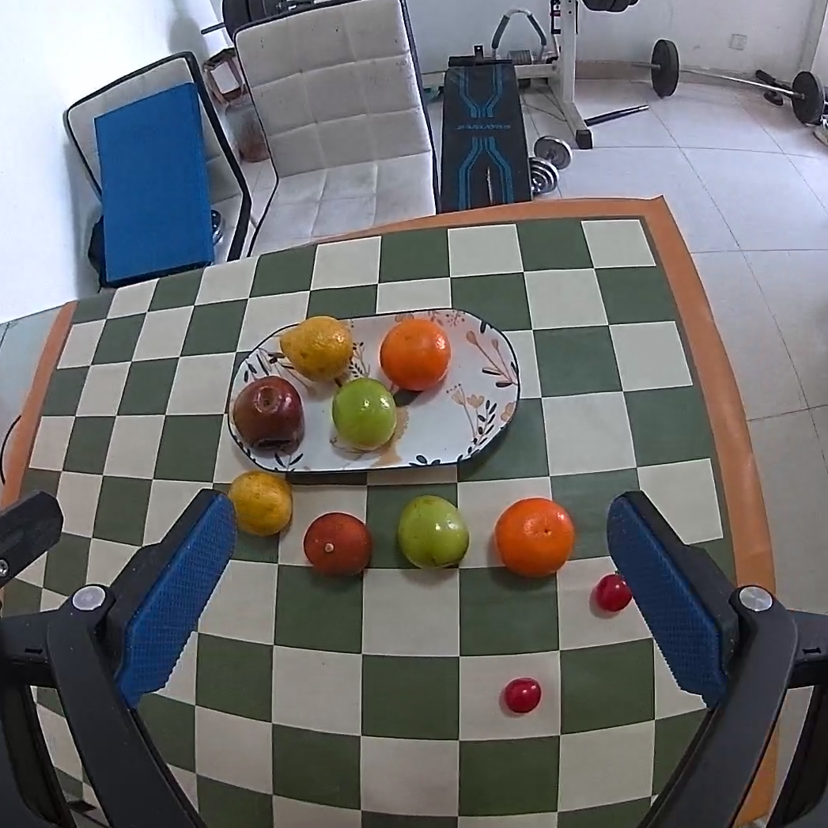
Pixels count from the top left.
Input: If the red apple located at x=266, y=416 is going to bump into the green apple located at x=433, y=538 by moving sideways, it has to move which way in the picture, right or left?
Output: Right.
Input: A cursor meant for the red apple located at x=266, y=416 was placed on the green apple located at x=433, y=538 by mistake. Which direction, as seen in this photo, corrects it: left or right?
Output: Left.
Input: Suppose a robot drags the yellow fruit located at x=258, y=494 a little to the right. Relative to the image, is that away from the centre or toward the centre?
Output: Toward the centre.
